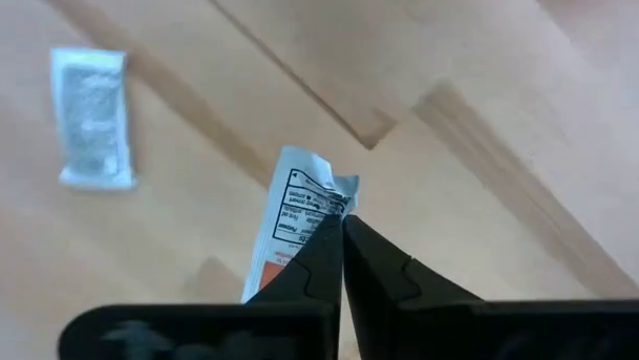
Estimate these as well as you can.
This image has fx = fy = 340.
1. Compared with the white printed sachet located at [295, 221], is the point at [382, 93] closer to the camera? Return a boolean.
false
